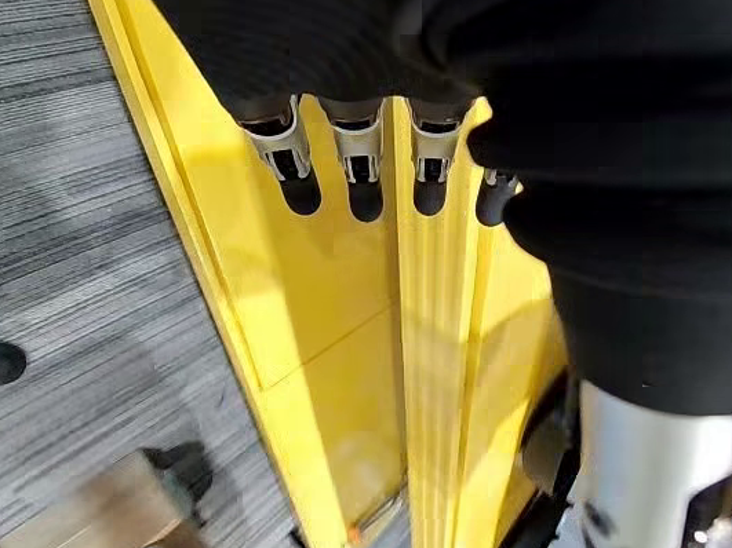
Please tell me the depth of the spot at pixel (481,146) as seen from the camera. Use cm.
The spot at pixel (481,146) sits about 6.8 centimeters away.
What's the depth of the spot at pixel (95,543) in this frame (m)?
Its depth is about 0.650 meters.
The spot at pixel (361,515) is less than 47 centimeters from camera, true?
no
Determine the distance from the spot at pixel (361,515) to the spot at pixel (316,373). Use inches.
20.7 inches
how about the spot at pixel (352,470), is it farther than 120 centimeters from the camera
no
